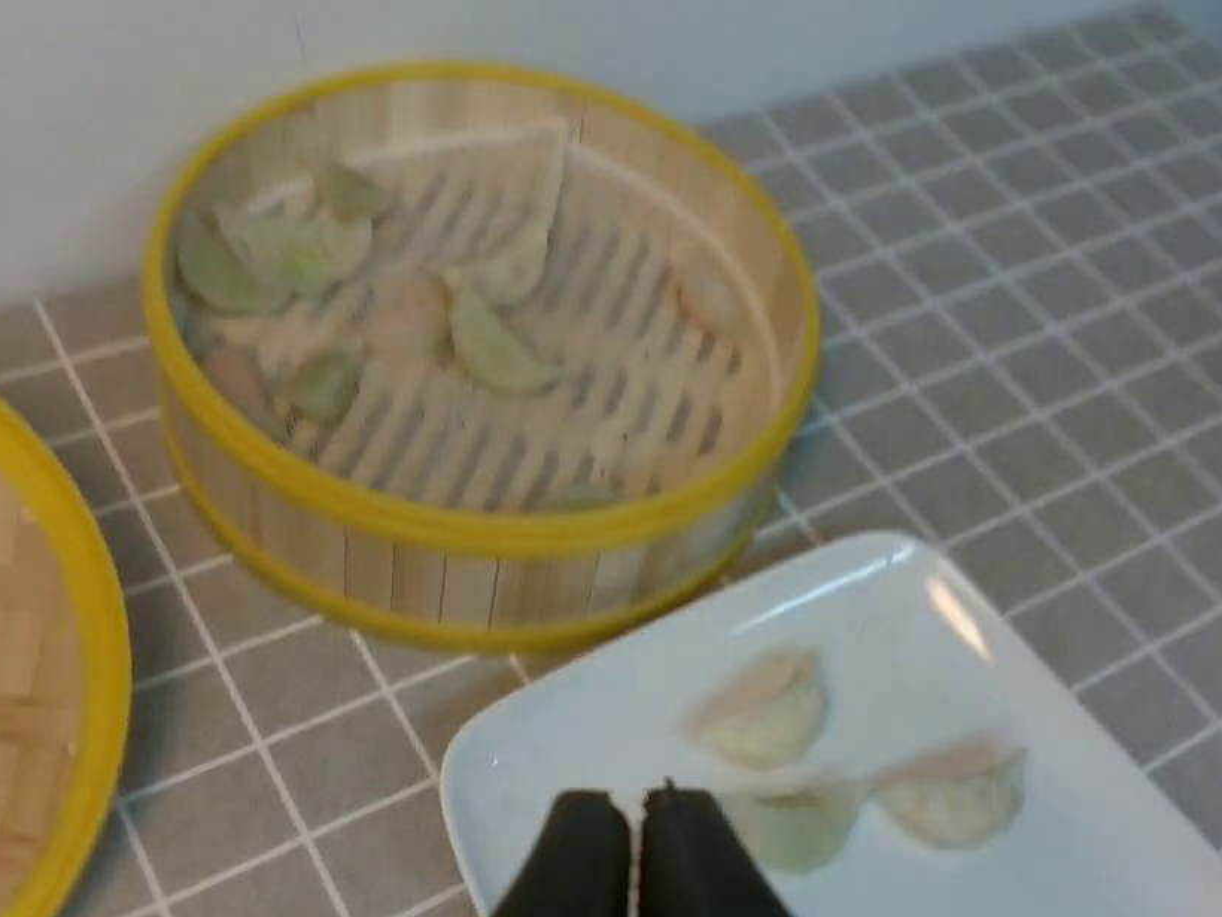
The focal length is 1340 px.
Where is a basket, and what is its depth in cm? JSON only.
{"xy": [389, 509], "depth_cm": 44.2}
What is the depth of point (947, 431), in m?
0.622
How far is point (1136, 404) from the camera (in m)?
0.658
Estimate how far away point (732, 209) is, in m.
0.580
